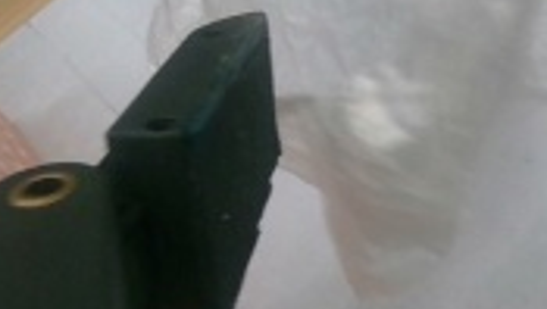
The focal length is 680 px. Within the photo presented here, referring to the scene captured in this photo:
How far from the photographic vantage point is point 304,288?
214mm

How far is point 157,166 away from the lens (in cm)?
8.2

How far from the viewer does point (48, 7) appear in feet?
1.234

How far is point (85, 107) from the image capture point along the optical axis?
315mm

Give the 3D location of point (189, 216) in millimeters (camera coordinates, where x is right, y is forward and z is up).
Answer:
(-9, 84, -7)

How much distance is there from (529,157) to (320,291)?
0.250 ft

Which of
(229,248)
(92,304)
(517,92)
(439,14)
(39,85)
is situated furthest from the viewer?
(39,85)

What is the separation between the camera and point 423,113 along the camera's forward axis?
0.223 metres

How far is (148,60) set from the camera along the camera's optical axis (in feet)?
1.027

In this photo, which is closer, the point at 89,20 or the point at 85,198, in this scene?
the point at 85,198

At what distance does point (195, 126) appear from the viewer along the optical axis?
83 mm

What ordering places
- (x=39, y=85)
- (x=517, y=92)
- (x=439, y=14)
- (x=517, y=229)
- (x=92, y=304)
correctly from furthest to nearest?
(x=39, y=85) → (x=439, y=14) → (x=517, y=92) → (x=517, y=229) → (x=92, y=304)

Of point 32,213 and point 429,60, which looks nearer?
point 32,213

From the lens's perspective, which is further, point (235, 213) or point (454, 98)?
point (454, 98)

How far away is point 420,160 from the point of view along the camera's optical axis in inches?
8.56

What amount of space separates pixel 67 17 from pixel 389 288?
23.8 cm

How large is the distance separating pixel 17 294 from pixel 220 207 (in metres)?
0.027

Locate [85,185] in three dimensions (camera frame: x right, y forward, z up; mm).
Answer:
(-21, 84, -3)

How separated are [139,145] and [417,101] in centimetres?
15.8

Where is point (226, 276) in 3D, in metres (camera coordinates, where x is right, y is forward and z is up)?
(-0.005, 0.091, -0.015)

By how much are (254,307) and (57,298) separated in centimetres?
15.7

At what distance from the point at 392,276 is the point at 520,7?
108 millimetres

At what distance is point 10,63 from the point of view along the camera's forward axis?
0.360m
